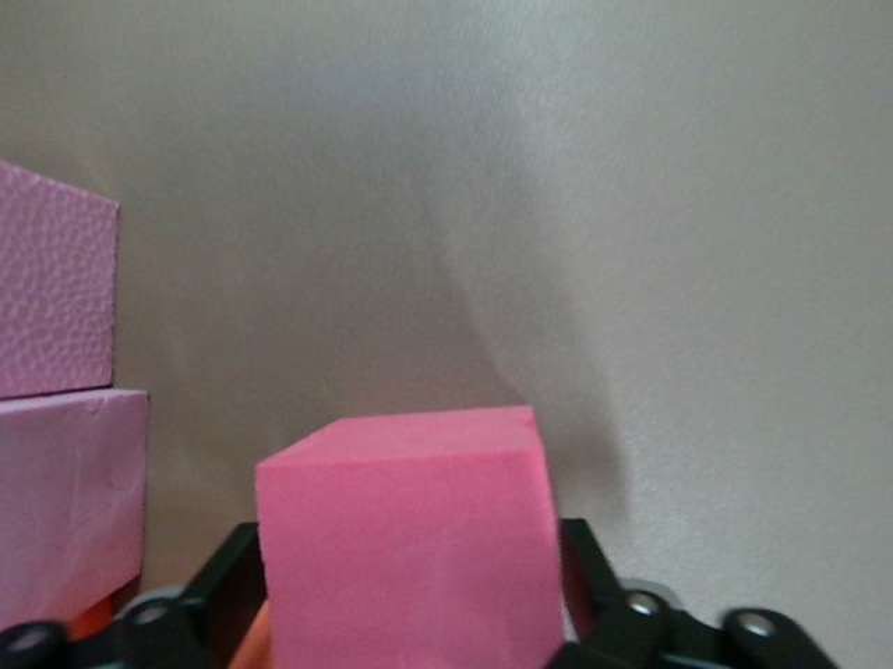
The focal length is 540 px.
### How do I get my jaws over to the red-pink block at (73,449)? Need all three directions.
3.5 inches left, 1.3 inches up, 0.7 inches back

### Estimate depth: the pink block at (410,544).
About 4.0 inches

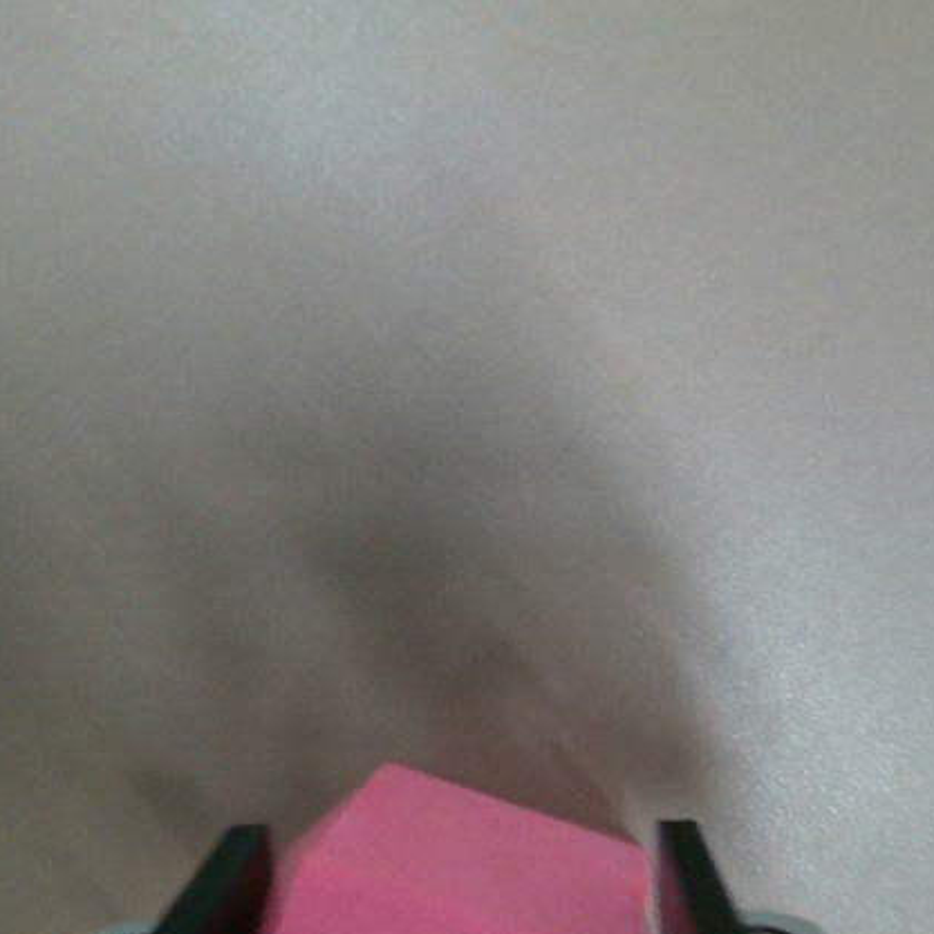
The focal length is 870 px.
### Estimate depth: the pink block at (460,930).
About 4.7 inches

